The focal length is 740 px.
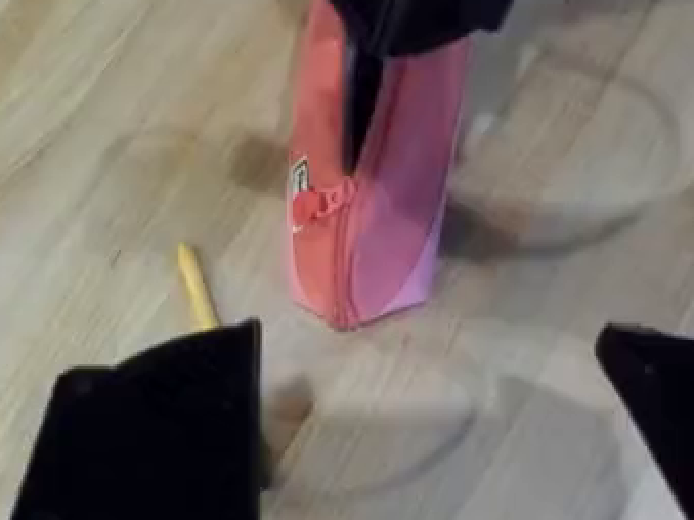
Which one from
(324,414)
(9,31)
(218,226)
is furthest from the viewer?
(9,31)

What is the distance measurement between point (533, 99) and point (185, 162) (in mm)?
207

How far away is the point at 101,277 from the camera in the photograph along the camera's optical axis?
0.428m

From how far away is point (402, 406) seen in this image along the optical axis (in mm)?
400

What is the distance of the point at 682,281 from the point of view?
16.27 inches

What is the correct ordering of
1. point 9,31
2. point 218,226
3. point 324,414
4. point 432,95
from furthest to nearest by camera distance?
point 9,31
point 218,226
point 324,414
point 432,95

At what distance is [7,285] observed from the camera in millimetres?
429

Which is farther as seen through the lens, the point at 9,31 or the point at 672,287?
the point at 9,31

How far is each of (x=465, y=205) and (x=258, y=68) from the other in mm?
153

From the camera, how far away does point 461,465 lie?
39.0 centimetres

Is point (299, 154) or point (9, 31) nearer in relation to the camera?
point (299, 154)

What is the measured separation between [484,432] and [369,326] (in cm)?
8.1

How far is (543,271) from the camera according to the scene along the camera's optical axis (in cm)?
41.8

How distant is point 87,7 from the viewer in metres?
0.482

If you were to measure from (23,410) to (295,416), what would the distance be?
157 mm

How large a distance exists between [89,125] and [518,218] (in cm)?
26.5

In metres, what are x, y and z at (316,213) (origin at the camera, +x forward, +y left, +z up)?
(0.344, 0.015, 0.021)

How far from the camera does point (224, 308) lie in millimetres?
419

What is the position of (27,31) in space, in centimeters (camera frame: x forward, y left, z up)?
(47.9, 21.2, 15.2)

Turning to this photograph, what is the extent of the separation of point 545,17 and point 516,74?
0.041 metres

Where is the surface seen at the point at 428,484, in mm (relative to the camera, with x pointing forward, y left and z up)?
(388, -42, -116)

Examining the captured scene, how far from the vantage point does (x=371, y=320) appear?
41.0 centimetres

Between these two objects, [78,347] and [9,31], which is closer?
[78,347]
